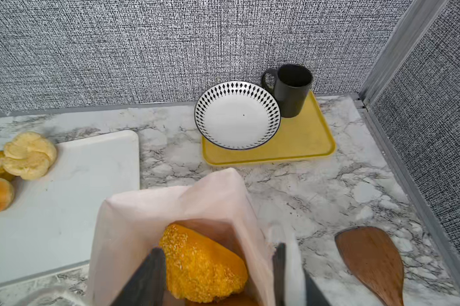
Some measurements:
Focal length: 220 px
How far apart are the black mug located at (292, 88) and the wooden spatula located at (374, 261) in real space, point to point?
About 13.4 inches
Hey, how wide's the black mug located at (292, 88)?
About 4.1 inches
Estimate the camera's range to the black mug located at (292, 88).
About 19.7 inches
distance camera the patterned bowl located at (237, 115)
About 22.8 inches
